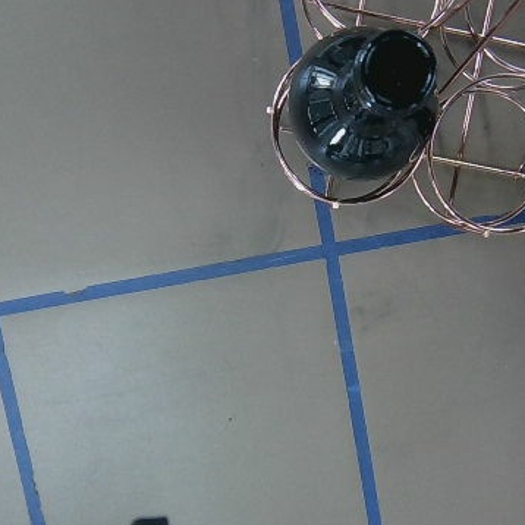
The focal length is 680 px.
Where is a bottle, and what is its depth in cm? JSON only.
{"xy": [364, 100], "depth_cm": 22.9}
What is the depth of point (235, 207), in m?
0.479
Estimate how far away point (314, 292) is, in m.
0.489
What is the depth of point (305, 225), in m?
0.483
